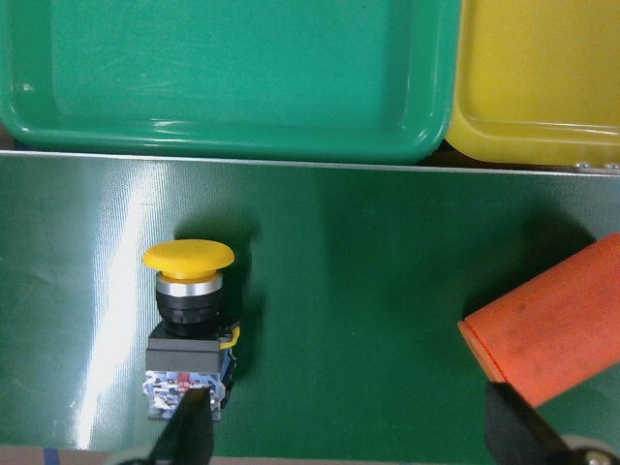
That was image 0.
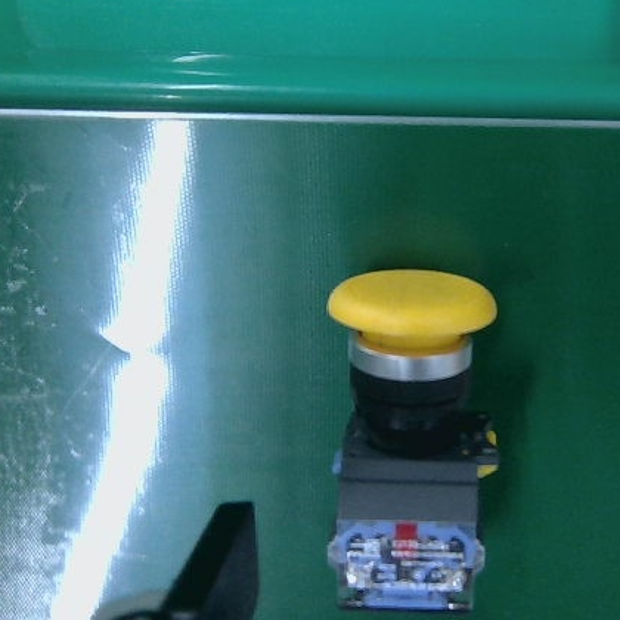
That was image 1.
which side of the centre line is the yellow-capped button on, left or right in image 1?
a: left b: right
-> b
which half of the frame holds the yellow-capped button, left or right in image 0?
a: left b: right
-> a
